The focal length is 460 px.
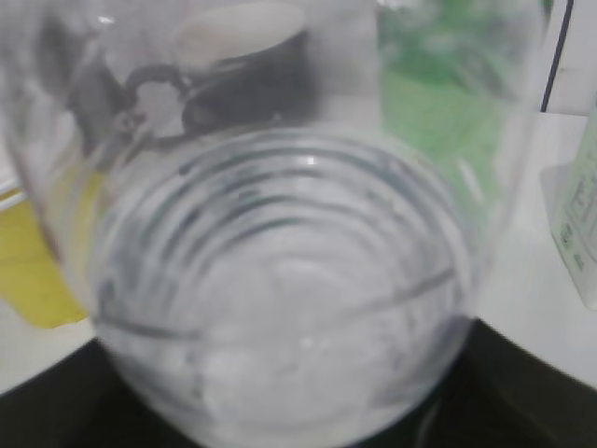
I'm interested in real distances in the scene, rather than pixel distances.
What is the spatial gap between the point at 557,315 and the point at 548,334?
0.011 metres

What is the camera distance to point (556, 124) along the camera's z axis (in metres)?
0.285

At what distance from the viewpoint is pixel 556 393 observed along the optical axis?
0.066 meters

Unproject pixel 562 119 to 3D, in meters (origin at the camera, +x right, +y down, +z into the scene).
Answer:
(0.164, -0.055, 0.289)

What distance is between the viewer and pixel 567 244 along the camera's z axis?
0.207 metres

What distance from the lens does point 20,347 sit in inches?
8.54

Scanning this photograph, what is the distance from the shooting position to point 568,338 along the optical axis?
7.29 inches

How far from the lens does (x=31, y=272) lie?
0.190 meters

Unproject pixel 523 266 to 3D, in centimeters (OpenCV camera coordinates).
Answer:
(10.3, 2.8, 21.4)

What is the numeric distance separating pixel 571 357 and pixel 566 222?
6.1cm

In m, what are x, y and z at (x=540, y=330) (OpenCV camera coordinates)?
(0.099, 0.051, 0.190)

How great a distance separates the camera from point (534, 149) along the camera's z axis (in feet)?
0.893

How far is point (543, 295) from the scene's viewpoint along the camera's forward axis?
0.201 m

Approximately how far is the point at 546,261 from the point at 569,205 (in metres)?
0.028

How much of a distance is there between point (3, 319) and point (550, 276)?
0.264m

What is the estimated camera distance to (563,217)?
0.211 metres
